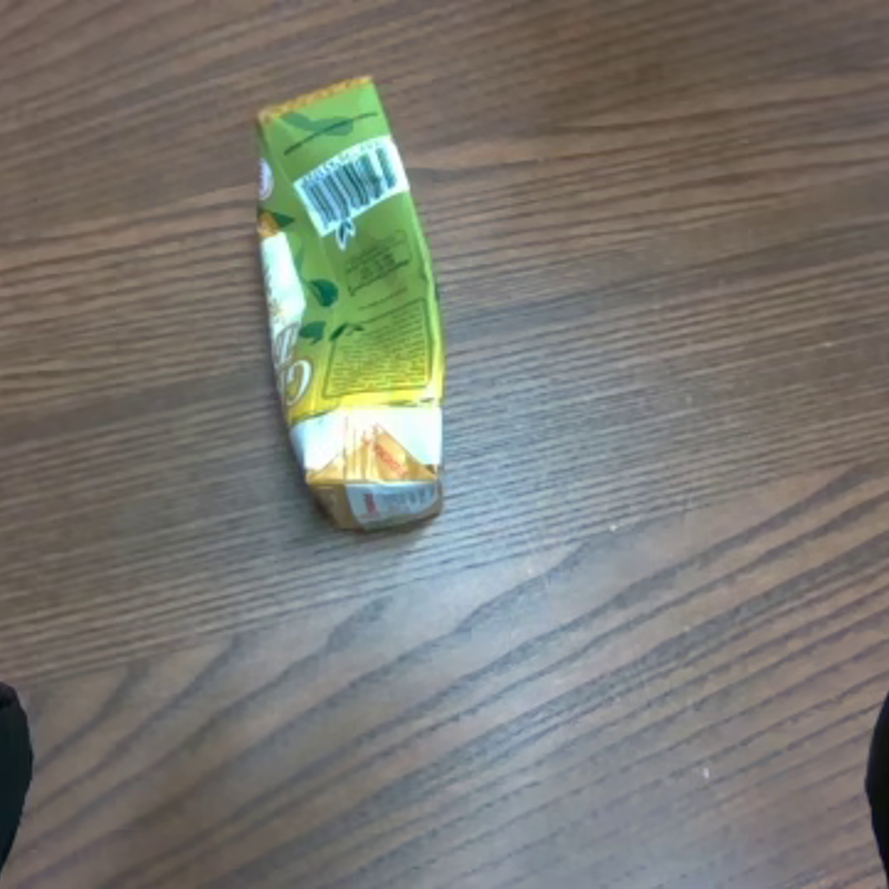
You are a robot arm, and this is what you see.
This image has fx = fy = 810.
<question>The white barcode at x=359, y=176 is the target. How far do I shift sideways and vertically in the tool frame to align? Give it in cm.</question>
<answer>2.2 cm to the left / 3.9 cm up</answer>
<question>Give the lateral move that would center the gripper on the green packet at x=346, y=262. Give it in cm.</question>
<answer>2.6 cm to the left</answer>
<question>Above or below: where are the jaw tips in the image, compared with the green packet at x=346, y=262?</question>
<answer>below</answer>
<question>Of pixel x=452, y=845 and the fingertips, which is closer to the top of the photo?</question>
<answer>the fingertips</answer>
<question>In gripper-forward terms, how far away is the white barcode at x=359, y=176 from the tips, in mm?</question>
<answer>180 mm</answer>
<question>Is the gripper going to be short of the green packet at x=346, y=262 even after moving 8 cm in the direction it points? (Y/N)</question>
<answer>Y</answer>
